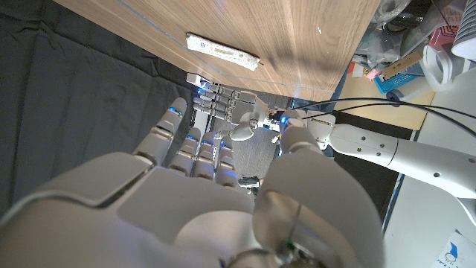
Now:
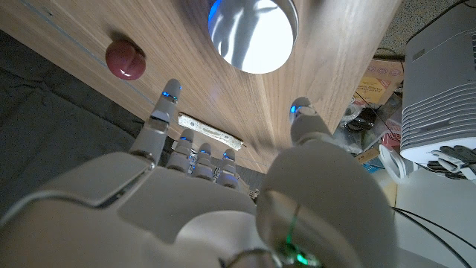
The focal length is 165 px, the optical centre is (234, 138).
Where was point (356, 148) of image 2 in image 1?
[393, 55]
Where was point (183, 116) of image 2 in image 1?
[191, 36]
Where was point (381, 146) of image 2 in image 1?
[426, 47]
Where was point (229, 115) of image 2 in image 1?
[242, 23]
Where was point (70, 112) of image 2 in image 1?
[80, 53]
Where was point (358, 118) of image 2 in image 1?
[403, 13]
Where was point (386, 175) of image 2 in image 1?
[423, 83]
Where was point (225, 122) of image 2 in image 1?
[238, 35]
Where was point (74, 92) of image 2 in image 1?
[75, 30]
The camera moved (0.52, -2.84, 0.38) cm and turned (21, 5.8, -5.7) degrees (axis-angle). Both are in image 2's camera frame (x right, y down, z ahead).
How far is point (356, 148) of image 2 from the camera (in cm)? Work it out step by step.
Match in image 1: (393, 55)
Lens distortion: small, but non-square pixels can throw off triangulation
Depth by eye ≈ 91.3 cm
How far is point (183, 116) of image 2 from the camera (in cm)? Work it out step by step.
Match in image 1: (191, 36)
Lens distortion: small, but non-square pixels can throw off triangulation
Depth by eye ≈ 45.8 cm
